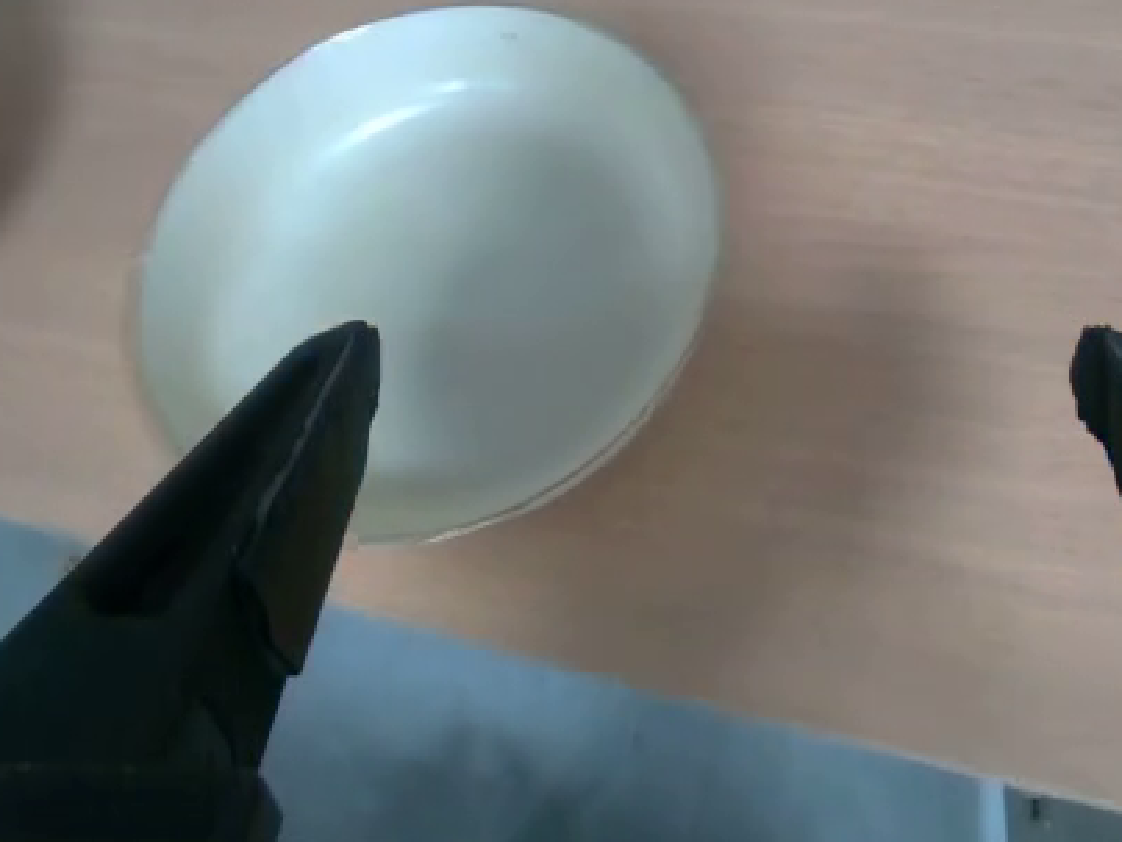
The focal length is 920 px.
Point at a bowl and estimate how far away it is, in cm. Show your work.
Pixel: (451, 187)
Edge pixels: (197, 146), (673, 380)
Apparent size = sqrt((673 - 197)^2 + (380 - 146)^2) = 530 px
True size: about 12.9 cm
Distance from the camera = focal length * true size / apparent size = 920 * 12.9 / 530 = 22.4 cm
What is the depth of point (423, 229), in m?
0.236
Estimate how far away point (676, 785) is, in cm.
89.6
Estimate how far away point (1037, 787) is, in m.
0.173
